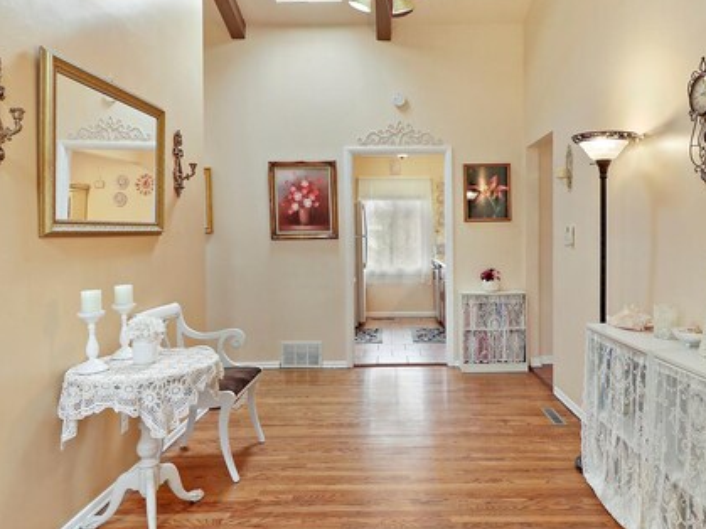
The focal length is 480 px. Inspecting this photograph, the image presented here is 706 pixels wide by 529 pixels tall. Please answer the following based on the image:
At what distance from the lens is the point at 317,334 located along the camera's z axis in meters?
5.00

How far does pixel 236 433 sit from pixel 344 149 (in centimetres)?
281

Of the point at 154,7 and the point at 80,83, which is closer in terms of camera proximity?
the point at 80,83

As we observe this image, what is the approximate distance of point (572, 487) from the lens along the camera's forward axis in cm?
249

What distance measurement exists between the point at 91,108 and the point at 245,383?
67.9 inches

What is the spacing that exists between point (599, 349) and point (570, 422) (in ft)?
3.81

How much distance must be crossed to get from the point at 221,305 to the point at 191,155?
1.88 metres

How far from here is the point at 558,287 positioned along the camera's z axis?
382 centimetres

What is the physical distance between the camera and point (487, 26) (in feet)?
15.3

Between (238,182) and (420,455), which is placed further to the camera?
(238,182)

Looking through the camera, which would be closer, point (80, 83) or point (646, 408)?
point (646, 408)

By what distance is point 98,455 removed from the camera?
2.63 metres

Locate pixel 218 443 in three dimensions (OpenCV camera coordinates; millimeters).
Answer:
(-876, 1187, 3358)

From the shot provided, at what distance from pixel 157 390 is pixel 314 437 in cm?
143

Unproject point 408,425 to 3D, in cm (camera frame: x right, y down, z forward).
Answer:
(41, 114, 343)

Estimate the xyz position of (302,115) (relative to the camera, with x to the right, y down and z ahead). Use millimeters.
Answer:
(-493, -1523, 4881)

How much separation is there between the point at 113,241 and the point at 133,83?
94 cm

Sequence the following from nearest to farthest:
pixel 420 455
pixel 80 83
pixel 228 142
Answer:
pixel 80 83 → pixel 420 455 → pixel 228 142

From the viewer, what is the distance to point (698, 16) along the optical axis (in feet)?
6.39

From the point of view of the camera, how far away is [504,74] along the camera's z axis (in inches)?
184

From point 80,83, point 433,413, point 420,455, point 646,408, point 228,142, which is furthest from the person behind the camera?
point 228,142

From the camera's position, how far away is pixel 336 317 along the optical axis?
196 inches

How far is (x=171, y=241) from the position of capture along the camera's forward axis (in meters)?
3.33
